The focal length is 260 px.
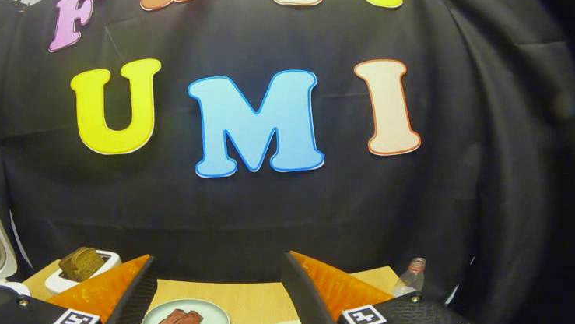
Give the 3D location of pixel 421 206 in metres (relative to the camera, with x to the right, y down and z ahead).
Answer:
(0.433, 0.153, 0.696)

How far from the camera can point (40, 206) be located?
21.26 inches

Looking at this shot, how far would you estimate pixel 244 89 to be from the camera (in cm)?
62.2

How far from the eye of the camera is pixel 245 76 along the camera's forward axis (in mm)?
620

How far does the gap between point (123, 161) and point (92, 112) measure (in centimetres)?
20.0

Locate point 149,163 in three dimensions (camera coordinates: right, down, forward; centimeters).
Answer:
(-37.1, 0.6, 60.1)

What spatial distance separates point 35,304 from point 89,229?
0.784 metres

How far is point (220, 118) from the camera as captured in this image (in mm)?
618

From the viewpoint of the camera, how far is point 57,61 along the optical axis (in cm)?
50.5

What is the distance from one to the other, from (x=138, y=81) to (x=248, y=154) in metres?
0.392

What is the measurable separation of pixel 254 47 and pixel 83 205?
759 millimetres

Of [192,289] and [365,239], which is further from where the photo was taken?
[365,239]

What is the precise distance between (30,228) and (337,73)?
123.3 centimetres

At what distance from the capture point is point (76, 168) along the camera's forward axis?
0.560 meters

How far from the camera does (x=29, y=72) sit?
45.7 centimetres

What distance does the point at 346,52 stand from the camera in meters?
0.648

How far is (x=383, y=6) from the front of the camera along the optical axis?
2.152ft

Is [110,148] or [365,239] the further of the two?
[365,239]

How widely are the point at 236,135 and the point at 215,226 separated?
0.282 meters

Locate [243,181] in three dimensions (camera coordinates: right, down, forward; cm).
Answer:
(-11.3, 5.6, 63.7)
